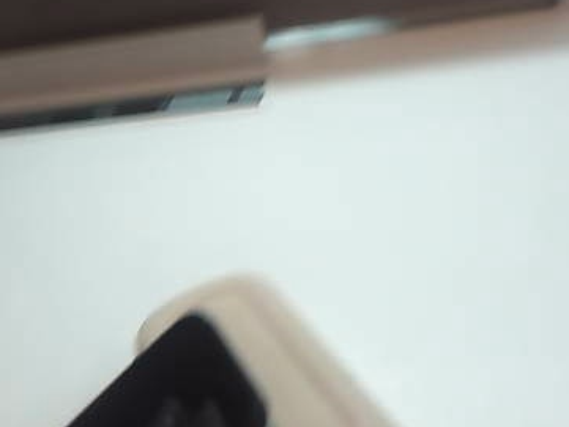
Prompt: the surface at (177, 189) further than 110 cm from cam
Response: No.

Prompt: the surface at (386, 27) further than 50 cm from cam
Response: Yes.

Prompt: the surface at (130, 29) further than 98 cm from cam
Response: No.

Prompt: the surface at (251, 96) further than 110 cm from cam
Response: No.

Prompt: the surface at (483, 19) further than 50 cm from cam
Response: Yes.

